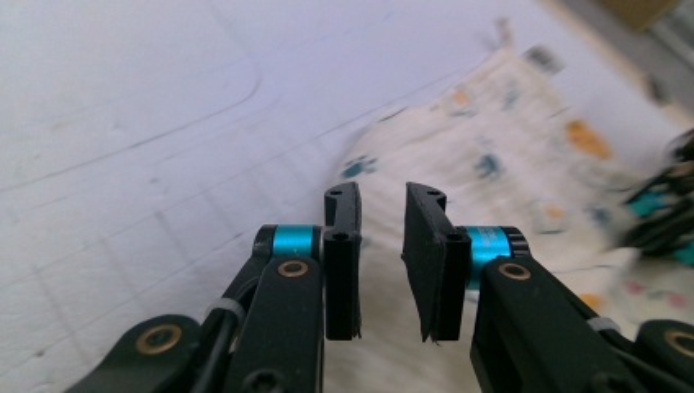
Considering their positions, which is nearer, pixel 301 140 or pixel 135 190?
pixel 135 190

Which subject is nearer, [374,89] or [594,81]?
[374,89]

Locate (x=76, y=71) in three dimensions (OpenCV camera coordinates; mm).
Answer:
(-116, -54, 151)

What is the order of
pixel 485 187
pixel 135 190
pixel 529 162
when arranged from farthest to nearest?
pixel 529 162 → pixel 485 187 → pixel 135 190

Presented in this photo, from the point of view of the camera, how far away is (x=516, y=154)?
0.734 ft

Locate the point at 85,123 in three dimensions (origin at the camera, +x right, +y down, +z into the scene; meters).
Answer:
(-0.105, -0.029, 0.142)

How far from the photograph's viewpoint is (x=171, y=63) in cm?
16.9

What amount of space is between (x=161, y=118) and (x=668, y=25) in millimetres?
3228

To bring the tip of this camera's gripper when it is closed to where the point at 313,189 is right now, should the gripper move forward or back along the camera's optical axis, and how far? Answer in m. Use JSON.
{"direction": "forward", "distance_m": 0.048}

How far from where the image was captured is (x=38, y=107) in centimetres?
13.8

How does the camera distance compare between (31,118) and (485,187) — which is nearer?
(31,118)

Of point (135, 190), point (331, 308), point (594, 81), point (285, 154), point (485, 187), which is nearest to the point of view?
point (331, 308)

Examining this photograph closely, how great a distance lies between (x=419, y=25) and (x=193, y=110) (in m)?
0.18

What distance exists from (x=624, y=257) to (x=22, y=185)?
0.940 feet

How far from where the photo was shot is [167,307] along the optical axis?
0.12 meters

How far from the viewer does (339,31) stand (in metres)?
0.22

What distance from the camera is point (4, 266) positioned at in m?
0.11

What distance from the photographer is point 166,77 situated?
0.540 ft

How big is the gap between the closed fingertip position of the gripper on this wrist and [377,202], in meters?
0.06

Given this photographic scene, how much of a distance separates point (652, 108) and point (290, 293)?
401mm

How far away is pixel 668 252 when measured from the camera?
0.655 ft

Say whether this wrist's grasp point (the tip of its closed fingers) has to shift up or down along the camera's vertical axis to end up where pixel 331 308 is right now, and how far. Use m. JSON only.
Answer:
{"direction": "down", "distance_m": 0.018}

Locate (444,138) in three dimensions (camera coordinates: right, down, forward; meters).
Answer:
(0.057, -0.034, 0.208)

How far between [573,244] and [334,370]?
0.16 m

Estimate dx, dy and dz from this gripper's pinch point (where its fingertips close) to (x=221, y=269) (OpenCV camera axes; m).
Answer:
(-0.056, 0.020, 0.018)

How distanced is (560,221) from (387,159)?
0.11 m

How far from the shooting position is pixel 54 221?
0.397ft
